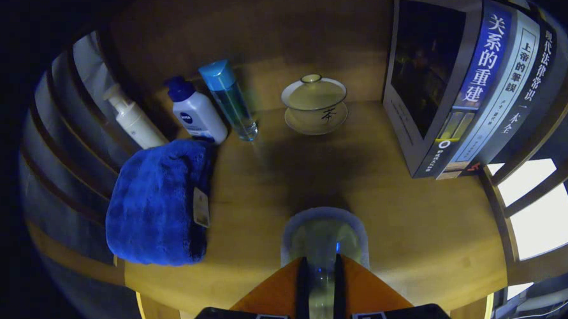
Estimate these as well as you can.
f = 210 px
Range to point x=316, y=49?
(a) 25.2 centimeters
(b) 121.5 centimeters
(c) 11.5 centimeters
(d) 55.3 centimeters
a
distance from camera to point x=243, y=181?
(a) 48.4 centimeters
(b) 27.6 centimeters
b
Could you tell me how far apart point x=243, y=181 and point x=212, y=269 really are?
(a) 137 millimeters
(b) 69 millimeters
a
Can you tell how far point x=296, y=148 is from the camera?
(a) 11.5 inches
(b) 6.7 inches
a
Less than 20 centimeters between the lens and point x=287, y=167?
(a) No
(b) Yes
a
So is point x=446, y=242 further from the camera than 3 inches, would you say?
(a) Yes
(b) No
a
